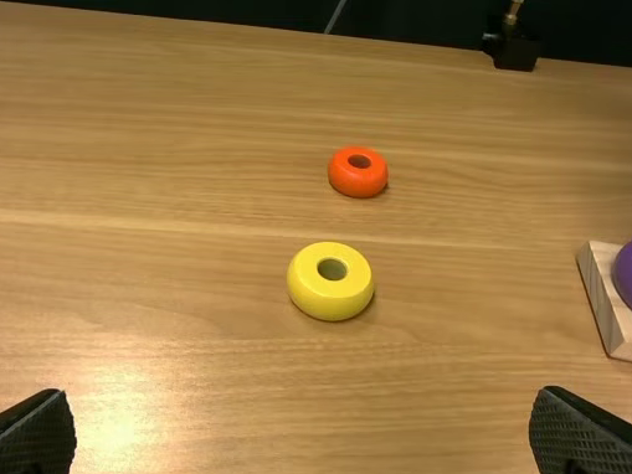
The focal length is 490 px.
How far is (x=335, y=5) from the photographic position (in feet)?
2.115

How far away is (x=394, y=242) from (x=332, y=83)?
22.5 cm

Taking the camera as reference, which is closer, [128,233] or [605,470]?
[605,470]

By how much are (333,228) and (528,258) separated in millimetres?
131

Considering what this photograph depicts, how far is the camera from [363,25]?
660mm

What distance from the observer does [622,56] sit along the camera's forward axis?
71.4 cm

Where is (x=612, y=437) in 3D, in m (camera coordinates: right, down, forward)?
(0.041, 0.028, 0.067)

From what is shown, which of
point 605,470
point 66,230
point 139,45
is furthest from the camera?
point 139,45

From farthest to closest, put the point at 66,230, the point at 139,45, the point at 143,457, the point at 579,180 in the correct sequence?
the point at 139,45
the point at 579,180
the point at 66,230
the point at 143,457

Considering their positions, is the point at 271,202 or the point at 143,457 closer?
the point at 143,457

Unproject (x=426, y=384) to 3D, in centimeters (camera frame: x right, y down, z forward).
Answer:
(5.5, 7.4, 24.2)

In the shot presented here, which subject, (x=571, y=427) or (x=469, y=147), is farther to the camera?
(x=469, y=147)

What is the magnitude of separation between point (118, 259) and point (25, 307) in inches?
2.12

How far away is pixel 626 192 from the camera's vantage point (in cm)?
40.4

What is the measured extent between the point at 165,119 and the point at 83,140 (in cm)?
6.7

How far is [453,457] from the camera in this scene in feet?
0.709

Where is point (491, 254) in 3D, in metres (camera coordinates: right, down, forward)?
(0.115, 0.012, 0.323)

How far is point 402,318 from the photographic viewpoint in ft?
0.893

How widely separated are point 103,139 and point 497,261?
29.4 centimetres

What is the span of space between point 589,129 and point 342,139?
256 millimetres

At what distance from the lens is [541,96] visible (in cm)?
52.3

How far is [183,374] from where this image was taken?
0.227m

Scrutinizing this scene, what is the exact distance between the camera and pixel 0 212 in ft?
0.949
